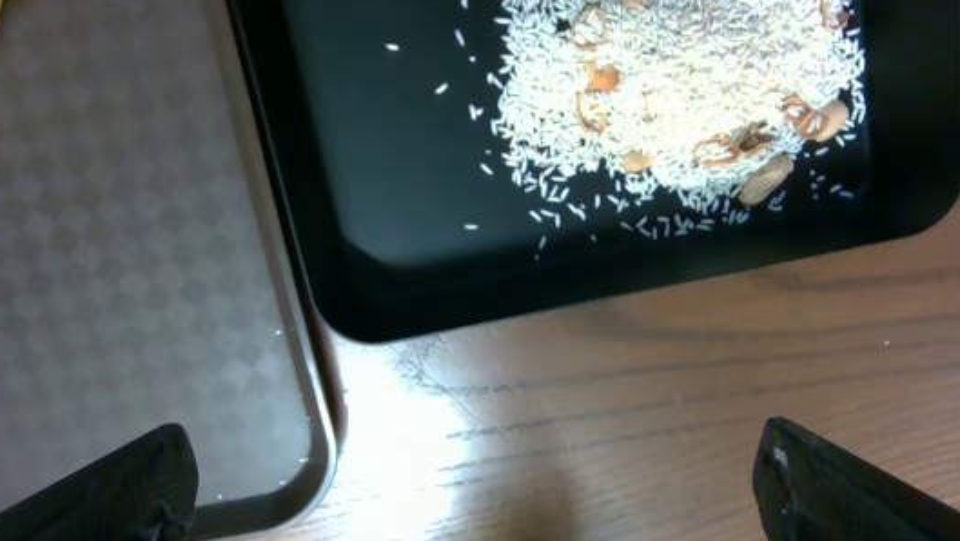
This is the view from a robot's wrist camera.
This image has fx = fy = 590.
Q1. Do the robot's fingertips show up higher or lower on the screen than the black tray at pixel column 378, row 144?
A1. Lower

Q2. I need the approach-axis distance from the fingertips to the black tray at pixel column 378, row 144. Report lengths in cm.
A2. Roughly 19.3 centimetres

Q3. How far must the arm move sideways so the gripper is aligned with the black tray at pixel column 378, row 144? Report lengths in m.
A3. Left by 0.040 metres

